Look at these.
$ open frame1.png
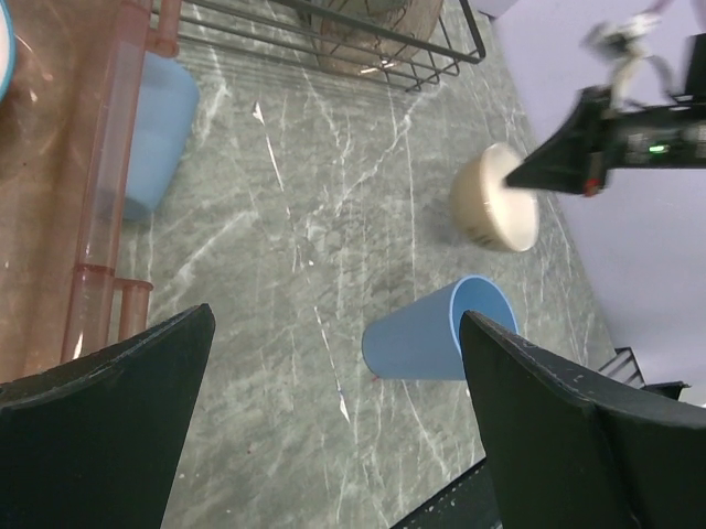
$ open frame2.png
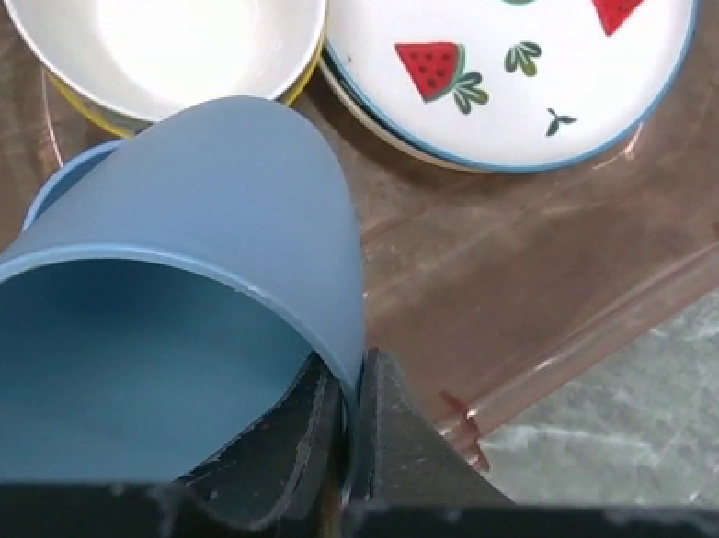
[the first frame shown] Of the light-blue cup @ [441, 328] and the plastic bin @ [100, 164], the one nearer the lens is the plastic bin.
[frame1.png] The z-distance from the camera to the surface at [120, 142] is 18.5 cm.
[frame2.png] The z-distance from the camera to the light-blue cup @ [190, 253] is 11.2 cm.
